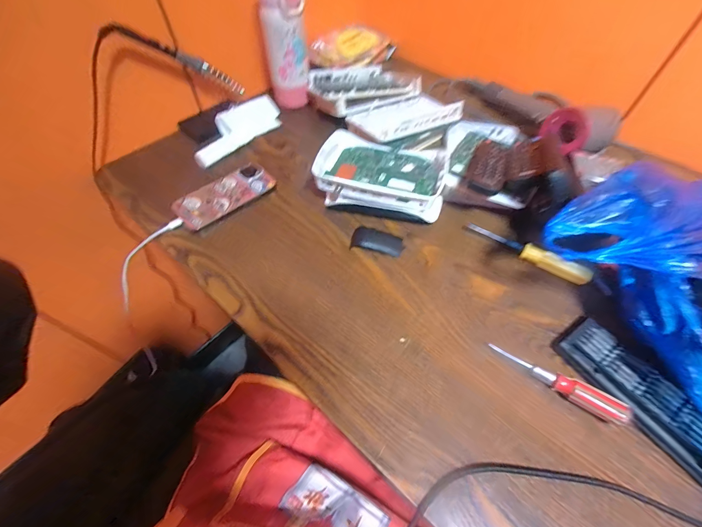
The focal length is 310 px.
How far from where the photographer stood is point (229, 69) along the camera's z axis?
24.80 inches

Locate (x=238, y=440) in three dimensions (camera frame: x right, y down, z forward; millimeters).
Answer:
(-155, 244, 429)

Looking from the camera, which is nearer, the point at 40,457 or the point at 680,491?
the point at 680,491

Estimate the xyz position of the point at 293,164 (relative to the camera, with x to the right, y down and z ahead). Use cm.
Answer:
(-9.7, -16.6, 52.6)

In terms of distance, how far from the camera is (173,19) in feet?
1.494

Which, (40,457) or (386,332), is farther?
(40,457)

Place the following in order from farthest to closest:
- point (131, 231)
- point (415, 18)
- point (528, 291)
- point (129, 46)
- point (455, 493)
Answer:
point (415, 18)
point (131, 231)
point (129, 46)
point (528, 291)
point (455, 493)

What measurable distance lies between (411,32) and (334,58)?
0.923ft

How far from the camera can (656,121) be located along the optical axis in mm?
668

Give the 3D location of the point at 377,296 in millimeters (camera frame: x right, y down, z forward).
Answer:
(33, 42, 389)

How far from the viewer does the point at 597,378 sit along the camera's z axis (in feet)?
1.057

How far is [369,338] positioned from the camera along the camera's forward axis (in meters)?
0.358

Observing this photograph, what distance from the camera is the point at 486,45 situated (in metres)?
0.783

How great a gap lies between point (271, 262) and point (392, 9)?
715mm

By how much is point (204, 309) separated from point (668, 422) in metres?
0.951

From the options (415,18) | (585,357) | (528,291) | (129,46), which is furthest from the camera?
(415,18)

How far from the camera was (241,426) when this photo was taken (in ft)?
1.441

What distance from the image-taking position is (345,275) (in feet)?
1.350

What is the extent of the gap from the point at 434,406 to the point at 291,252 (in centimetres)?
26.0

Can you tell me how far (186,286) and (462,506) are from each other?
0.749m

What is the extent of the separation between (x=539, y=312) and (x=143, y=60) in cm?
67.1

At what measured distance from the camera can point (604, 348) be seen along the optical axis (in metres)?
0.335

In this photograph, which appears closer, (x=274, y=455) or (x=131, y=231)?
(x=274, y=455)
